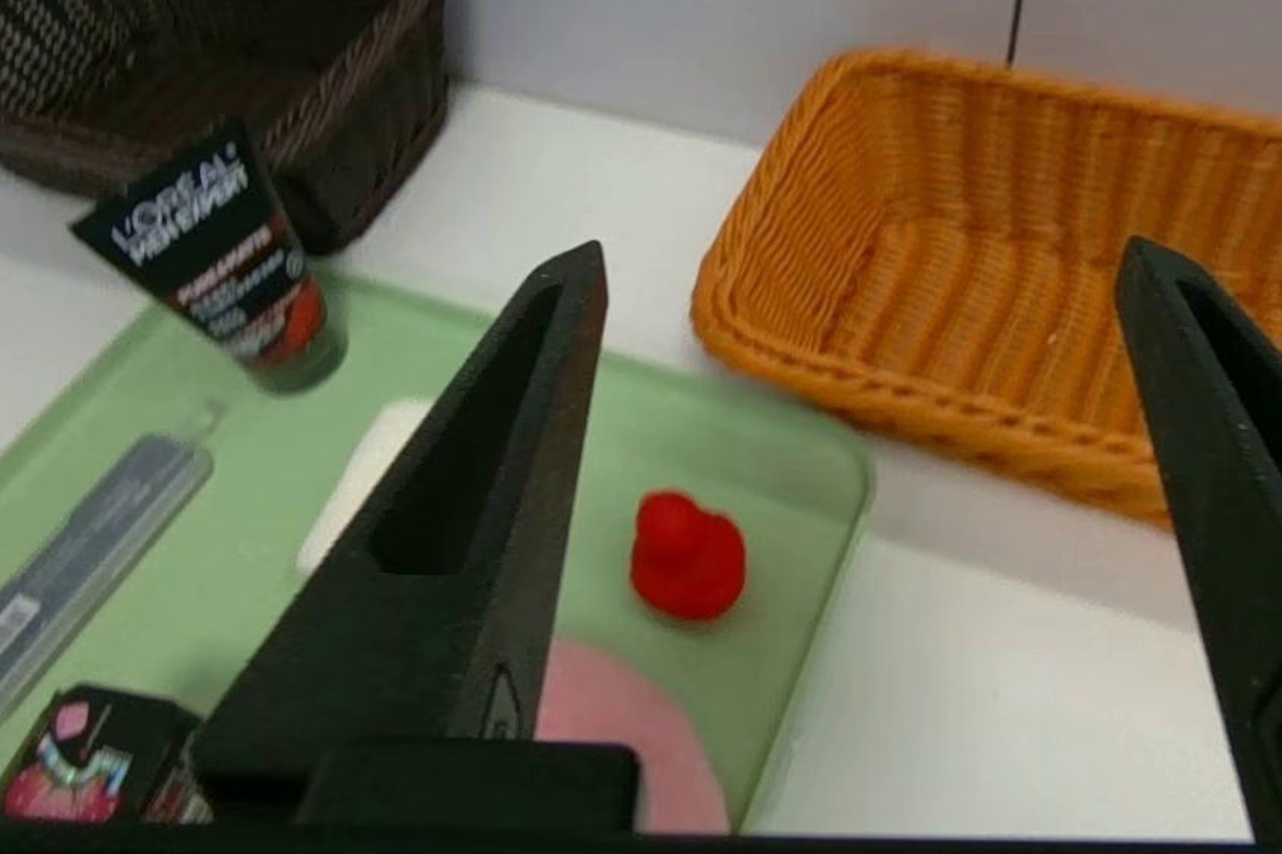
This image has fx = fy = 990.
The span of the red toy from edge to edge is 0.043 m.
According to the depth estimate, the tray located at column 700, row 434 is 0.450 m from the camera.
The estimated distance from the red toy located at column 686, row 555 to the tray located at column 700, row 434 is 0.085 m.
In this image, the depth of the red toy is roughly 0.373 m.
